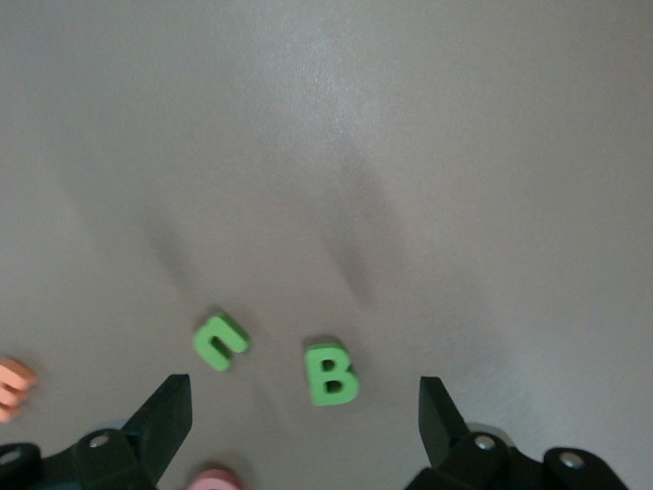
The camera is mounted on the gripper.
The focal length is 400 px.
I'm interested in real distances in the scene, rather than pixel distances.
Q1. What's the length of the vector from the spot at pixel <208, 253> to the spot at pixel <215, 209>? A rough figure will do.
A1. 2 centimeters

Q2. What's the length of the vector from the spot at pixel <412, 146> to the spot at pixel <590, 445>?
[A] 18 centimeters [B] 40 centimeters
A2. A

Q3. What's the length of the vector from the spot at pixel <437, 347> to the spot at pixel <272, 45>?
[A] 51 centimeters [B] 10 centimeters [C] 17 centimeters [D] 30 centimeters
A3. C

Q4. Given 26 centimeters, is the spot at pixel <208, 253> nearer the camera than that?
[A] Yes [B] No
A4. A

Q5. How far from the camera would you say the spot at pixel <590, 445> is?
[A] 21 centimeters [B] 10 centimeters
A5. A

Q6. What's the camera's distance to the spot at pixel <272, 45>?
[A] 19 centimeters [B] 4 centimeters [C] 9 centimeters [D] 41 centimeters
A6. A

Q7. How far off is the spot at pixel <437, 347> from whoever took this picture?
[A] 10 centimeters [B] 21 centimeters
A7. B

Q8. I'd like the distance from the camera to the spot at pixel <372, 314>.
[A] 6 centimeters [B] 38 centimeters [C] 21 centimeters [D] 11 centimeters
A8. C

